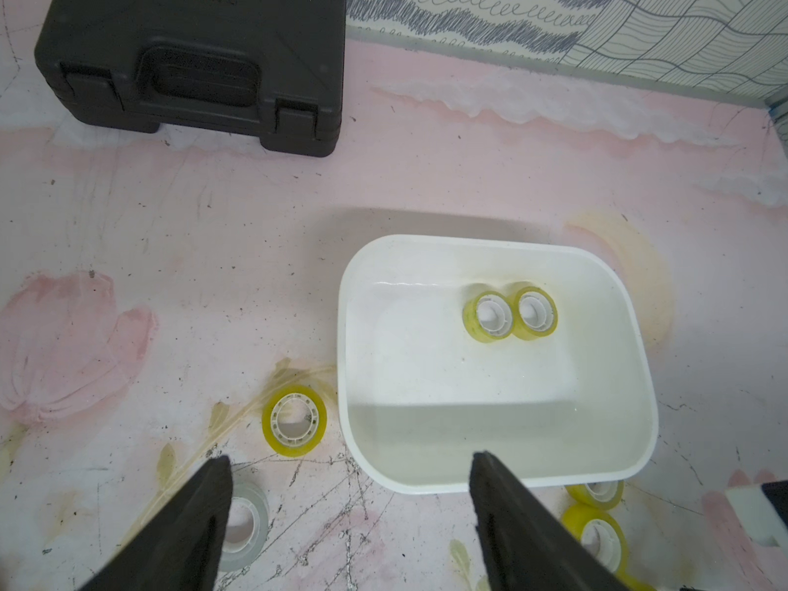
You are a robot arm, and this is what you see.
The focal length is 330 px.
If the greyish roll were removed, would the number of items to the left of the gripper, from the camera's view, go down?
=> yes
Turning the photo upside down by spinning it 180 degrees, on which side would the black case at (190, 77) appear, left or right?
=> right
